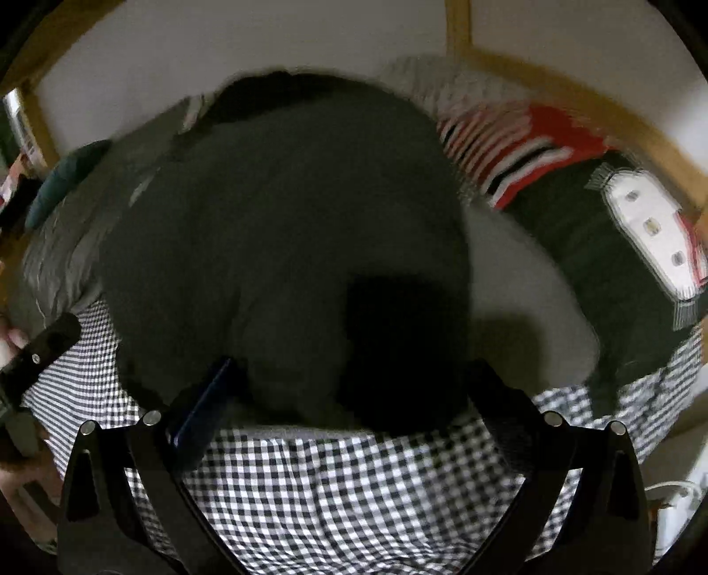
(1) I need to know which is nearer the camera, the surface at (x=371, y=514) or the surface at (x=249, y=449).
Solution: I'd say the surface at (x=371, y=514).
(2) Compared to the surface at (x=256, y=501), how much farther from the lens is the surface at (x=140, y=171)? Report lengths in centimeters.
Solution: I'd say 43.3 cm.
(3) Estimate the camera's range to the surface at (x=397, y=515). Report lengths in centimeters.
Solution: Roughly 18.7 cm.
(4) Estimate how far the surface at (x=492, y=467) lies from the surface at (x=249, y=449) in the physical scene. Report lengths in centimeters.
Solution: approx 24.9 cm
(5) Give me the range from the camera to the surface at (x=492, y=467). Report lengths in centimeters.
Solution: Approximately 19.6 cm.
